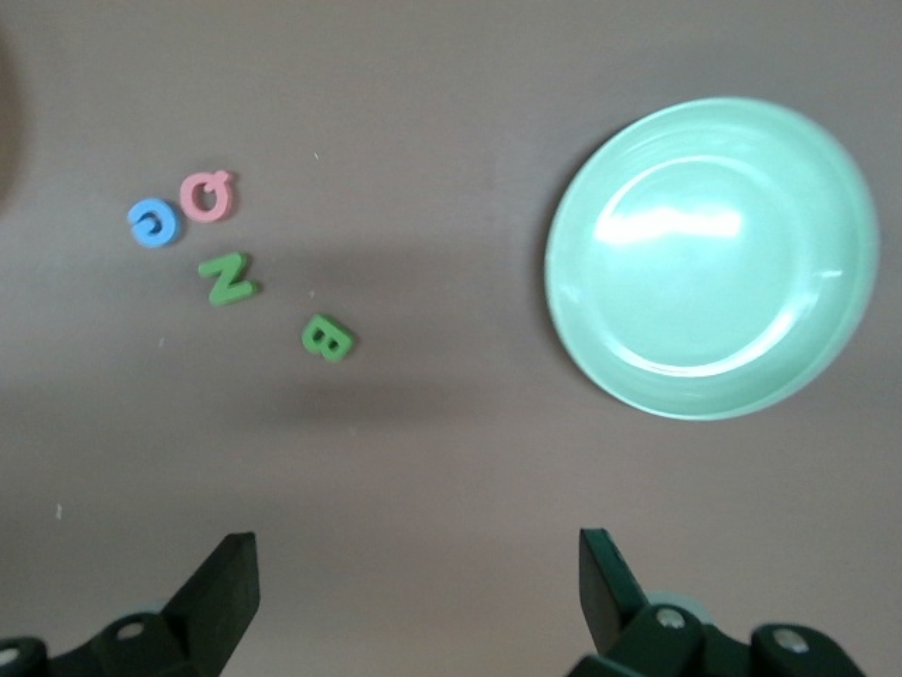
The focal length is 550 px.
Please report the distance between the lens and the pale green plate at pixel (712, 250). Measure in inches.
Estimated at 13.9 inches.

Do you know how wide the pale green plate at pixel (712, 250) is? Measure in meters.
Maybe 0.202 meters.

